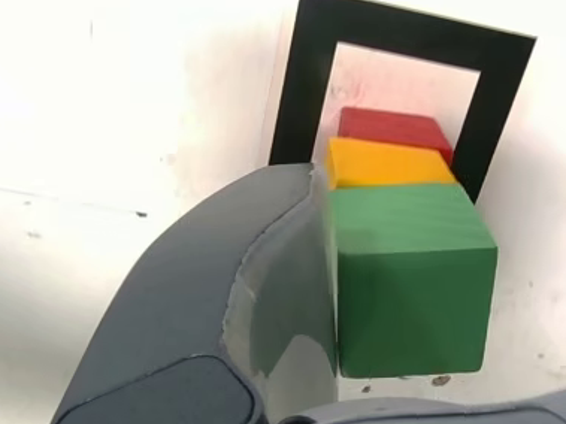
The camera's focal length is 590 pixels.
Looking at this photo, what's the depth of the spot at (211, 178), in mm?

262 millimetres

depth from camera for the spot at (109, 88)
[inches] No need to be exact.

10 inches

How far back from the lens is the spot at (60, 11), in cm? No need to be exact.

23 centimetres

